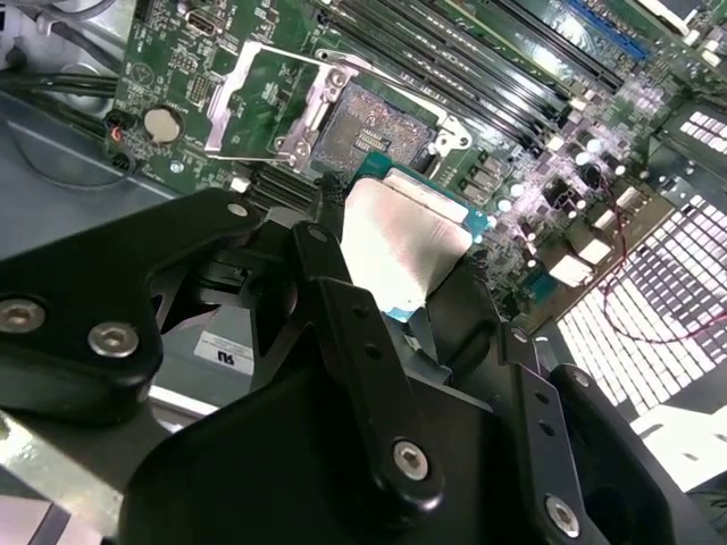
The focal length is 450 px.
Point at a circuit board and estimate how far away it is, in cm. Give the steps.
Location: (498, 99)
Edges: (131, 150), (646, 150)
Size in pixels = 646 − 131 = 515 px
Real size ≈ 31.5 cm
Depth = focal length × real size ÷ size in pixels = 450 × 31.5 ÷ 515 = 27.5 cm
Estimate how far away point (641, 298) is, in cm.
25.1
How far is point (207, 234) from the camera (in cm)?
9.1
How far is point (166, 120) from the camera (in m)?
0.260
